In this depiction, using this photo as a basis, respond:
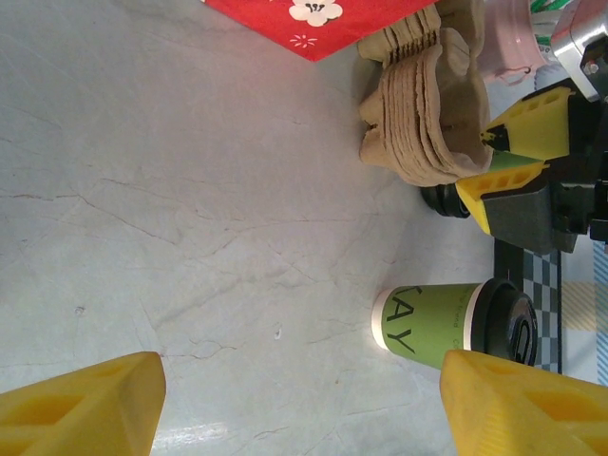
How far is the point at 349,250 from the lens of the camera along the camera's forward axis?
0.34 meters

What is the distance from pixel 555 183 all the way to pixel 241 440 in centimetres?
25.1

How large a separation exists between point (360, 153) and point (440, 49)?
0.354ft

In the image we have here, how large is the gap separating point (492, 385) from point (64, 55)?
0.785ft

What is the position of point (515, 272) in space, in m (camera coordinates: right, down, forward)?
(0.311, 0.062, 0.531)

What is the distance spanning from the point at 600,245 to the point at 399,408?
1.838ft

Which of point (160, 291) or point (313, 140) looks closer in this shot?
point (160, 291)

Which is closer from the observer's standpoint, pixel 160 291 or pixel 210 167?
pixel 160 291

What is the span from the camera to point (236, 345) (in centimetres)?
25.7

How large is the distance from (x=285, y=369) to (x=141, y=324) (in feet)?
0.39

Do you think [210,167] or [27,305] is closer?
[27,305]

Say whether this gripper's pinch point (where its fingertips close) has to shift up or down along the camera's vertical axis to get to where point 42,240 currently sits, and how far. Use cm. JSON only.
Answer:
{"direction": "up", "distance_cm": 2.9}

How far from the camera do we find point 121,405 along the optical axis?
7.2 cm

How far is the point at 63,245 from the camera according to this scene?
0.19 metres

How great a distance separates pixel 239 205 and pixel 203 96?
0.08 metres

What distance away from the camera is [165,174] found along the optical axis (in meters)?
0.23

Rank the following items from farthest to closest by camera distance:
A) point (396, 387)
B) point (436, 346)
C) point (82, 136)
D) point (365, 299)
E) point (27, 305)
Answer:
point (396, 387) > point (365, 299) > point (436, 346) > point (82, 136) > point (27, 305)

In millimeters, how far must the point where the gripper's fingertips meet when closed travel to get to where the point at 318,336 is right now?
223

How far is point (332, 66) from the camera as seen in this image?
34.0 centimetres

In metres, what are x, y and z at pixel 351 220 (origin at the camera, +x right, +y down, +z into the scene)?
(0.049, -0.008, 0.345)

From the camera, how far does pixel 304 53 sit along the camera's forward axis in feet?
1.01

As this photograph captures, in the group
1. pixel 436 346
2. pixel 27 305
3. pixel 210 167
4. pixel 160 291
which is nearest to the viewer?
pixel 27 305

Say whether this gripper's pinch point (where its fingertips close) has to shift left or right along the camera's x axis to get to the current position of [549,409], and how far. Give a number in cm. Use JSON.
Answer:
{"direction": "right", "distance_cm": 4.7}

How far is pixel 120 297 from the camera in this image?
20.9 centimetres

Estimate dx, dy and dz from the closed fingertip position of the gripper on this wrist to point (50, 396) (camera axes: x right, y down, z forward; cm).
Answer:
(-4.7, -0.4, -2.3)

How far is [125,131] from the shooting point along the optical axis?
0.22m

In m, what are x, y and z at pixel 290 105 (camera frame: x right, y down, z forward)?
(-0.007, -0.100, 0.303)
